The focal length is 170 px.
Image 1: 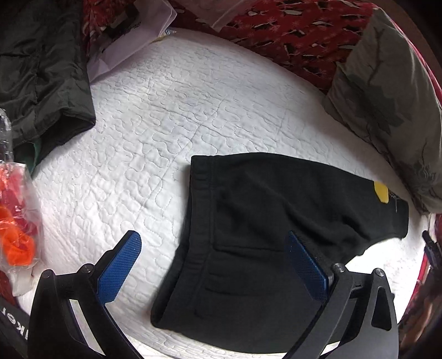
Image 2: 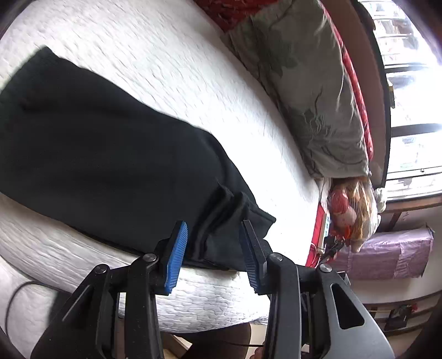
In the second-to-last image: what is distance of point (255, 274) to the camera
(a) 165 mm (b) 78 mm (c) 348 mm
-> a
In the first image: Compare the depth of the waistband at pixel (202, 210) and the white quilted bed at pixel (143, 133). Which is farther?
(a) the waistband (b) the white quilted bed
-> b
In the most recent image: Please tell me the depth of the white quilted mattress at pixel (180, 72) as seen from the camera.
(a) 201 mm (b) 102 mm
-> a
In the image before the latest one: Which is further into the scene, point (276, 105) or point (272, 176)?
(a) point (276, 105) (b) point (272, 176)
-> a
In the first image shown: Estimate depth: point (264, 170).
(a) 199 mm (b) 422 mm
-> a
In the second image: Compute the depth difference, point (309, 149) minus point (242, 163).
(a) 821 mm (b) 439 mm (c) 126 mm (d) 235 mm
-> d
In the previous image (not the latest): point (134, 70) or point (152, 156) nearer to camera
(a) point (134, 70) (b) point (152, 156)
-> b
